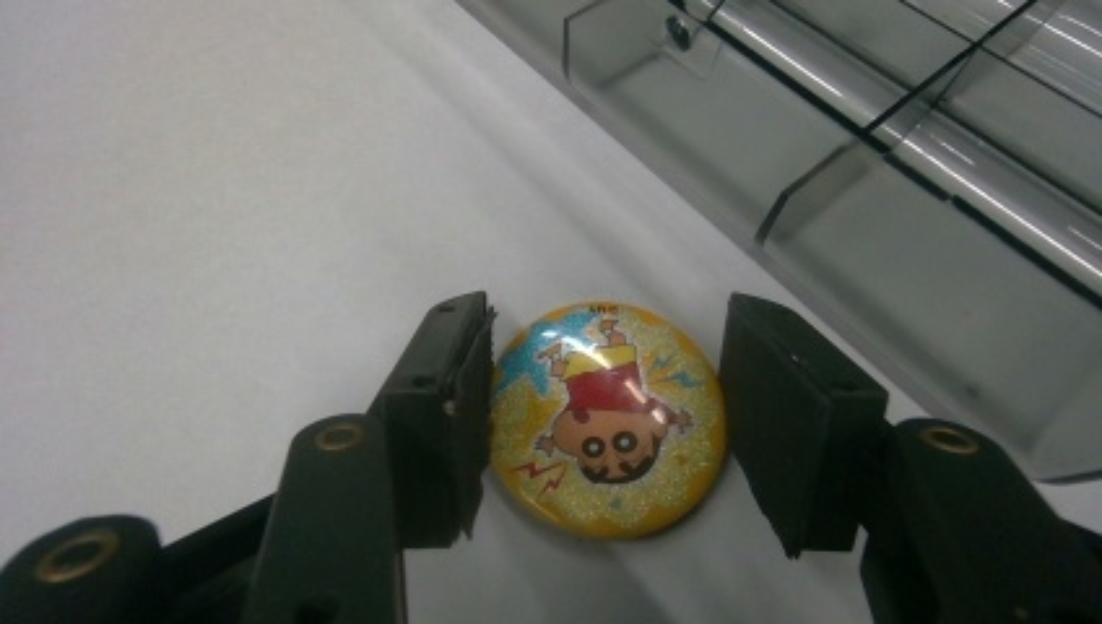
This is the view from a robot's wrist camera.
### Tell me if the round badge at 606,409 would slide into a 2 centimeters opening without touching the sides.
no

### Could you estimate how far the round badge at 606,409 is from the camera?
About 8.6 centimeters from the camera.

